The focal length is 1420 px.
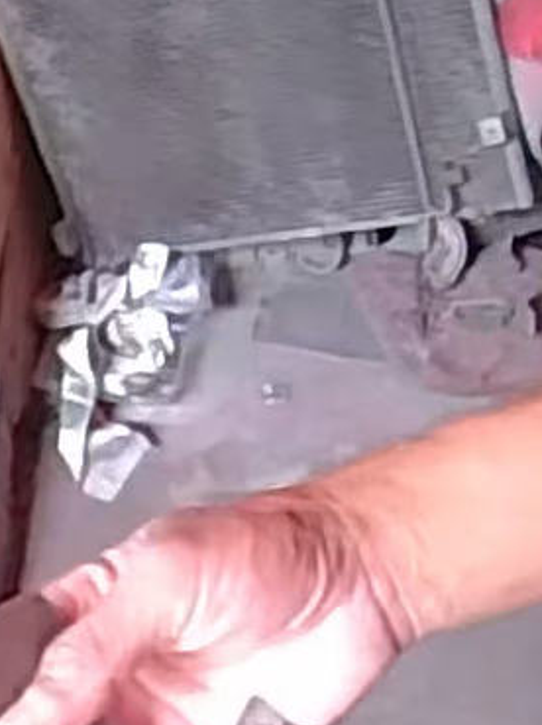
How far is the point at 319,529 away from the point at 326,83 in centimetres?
99.1

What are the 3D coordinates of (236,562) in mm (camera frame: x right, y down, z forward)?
(-10, 60, 432)

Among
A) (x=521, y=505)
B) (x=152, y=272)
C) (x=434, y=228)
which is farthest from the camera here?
(x=152, y=272)

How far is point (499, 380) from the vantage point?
1445 millimetres

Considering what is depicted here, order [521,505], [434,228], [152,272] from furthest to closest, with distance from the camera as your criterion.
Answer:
[152,272]
[434,228]
[521,505]

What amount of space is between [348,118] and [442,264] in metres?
0.18

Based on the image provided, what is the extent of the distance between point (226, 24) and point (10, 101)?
25.3 cm

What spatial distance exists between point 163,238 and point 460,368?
1.186ft

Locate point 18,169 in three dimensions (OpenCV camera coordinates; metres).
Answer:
(-0.266, -0.204, 1.522)

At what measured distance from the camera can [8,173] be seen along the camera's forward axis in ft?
4.96

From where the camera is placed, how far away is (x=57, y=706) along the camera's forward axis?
41.1 cm

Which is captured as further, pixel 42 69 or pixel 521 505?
pixel 42 69

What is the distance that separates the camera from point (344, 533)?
0.45 meters

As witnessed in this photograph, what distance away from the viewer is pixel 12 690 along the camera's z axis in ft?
1.41

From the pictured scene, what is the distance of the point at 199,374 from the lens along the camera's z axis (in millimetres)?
1591

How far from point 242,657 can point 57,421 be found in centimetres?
112.7

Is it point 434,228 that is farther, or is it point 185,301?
point 185,301

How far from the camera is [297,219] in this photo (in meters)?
1.51

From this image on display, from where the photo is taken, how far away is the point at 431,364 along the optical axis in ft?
4.75

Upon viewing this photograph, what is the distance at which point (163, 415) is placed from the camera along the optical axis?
5.193 ft

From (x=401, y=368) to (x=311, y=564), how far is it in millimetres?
1110

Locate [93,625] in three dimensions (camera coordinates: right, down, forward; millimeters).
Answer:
(-51, 76, 425)
